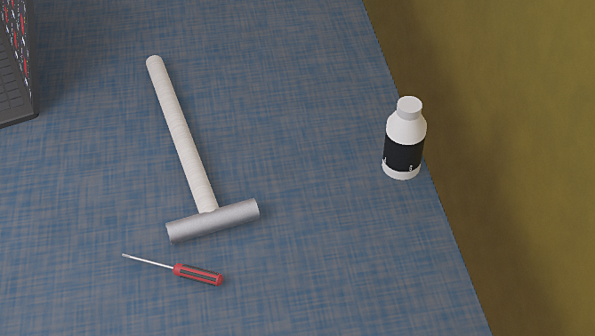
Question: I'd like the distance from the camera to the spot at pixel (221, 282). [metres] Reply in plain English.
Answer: It's roughly 0.808 meters from the lens.

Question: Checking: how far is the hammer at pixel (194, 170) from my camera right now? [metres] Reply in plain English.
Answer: It's roughly 0.899 meters from the lens.

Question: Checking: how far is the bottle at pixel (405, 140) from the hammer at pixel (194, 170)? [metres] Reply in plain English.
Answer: Looks like 0.266 meters.

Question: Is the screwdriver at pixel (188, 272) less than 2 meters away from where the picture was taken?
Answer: yes

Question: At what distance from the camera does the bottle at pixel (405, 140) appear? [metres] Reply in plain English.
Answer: The depth is 0.863 meters.

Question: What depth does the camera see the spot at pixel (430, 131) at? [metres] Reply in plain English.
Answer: Close to 1.368 meters.

